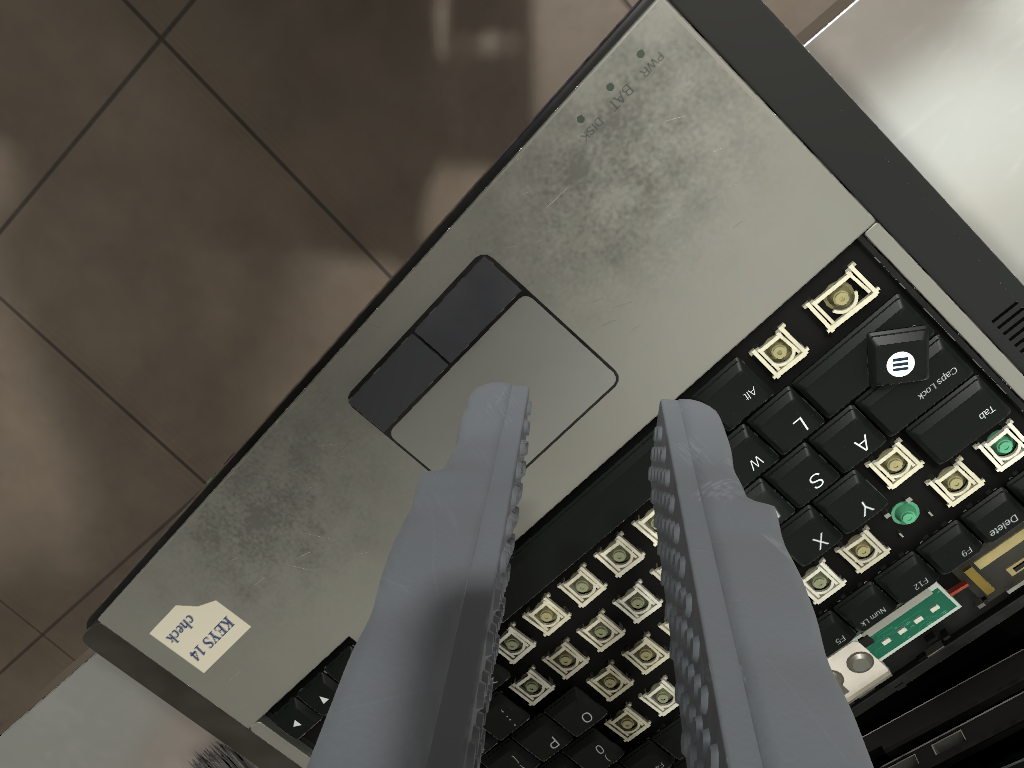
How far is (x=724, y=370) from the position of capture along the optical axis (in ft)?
0.908

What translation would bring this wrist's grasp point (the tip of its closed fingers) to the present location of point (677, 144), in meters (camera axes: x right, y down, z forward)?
(0.033, -0.079, 0.085)

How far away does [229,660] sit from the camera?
13.48 inches

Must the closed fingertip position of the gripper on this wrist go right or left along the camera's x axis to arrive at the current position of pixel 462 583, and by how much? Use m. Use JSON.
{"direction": "left", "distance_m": 0.021}

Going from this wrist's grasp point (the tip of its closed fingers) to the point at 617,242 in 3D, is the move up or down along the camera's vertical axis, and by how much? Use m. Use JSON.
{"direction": "up", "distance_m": 0.053}

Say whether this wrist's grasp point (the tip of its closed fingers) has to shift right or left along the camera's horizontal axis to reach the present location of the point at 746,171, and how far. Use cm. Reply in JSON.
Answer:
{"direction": "right", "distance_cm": 5.4}

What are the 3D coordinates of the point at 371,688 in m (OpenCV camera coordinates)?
(-0.014, 0.031, 0.087)

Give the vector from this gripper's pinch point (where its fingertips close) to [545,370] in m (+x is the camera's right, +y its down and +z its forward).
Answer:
(-0.004, -0.014, 0.116)

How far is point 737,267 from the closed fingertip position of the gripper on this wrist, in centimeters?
12.0

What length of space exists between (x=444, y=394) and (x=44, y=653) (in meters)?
1.302

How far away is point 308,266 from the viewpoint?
104.2 cm

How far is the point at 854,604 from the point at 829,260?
0.411 ft

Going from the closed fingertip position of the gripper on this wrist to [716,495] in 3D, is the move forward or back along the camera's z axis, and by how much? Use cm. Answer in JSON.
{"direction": "back", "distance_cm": 4.0}

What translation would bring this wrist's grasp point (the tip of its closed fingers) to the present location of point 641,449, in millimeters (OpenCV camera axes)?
(28, 13, 122)

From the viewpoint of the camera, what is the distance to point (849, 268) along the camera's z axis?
0.263 meters

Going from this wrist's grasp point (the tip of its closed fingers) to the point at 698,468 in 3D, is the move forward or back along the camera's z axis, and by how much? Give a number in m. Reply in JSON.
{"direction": "back", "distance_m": 0.031}

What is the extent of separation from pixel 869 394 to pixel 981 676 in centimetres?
14.7

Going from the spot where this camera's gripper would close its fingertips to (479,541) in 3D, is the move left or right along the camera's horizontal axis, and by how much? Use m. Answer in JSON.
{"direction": "left", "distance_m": 0.020}

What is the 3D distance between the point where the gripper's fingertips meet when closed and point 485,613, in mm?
72

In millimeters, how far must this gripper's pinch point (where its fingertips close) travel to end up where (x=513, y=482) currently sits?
40
